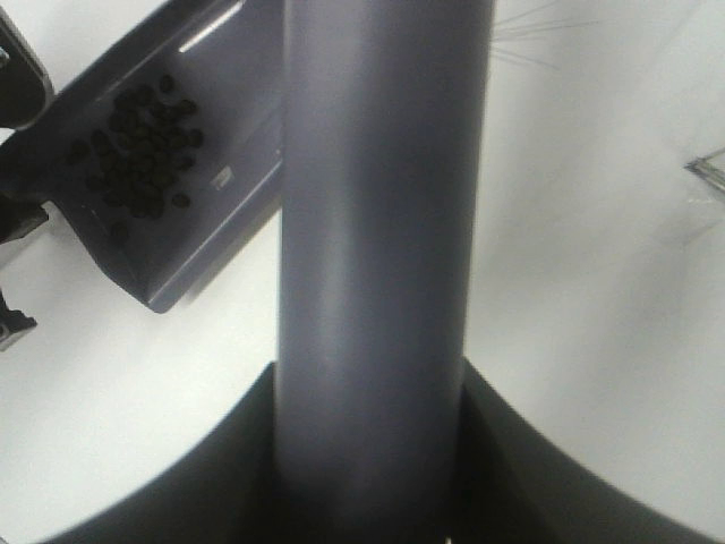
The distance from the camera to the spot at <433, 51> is 8 centimetres.
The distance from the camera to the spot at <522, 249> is 28 centimetres.
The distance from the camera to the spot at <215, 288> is 31 centimetres.
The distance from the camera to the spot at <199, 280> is 31 centimetres.
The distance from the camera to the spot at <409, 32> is 8 centimetres.
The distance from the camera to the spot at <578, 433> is 27 centimetres.
